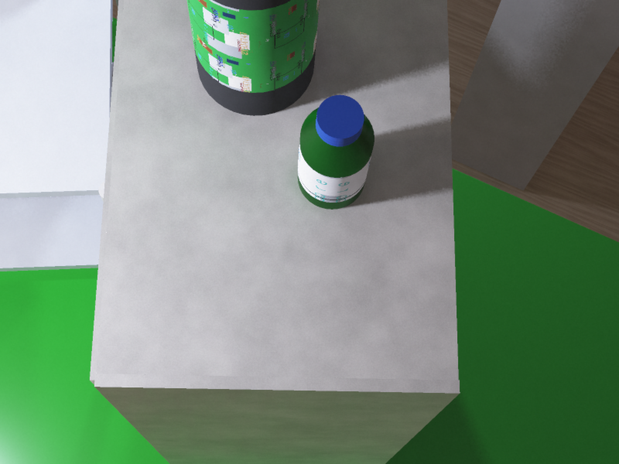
Please tell me the depth of the bottle at (334, 152) as seen from the camera.

680 mm.

how far away is the point at (213, 446) from the camera in this shot

1061 mm.

What's the z-distance of the point at (67, 207) from the camera?

1348 mm.

